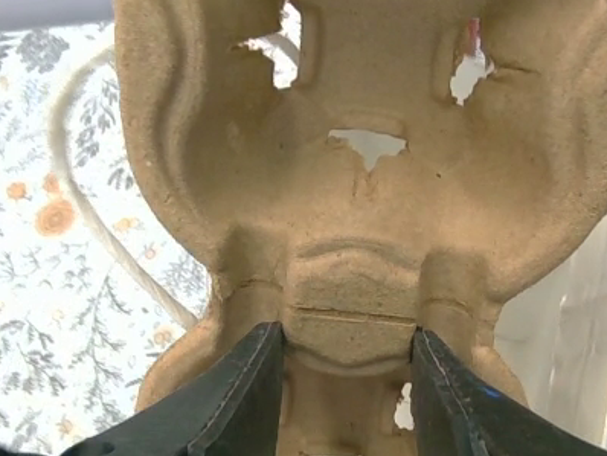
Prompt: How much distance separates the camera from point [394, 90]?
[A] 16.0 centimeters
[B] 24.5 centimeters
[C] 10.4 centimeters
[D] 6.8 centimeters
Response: [A]

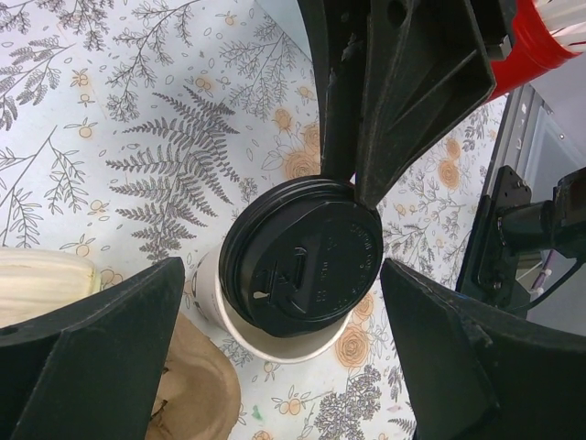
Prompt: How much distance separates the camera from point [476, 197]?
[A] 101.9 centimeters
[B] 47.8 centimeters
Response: [B]

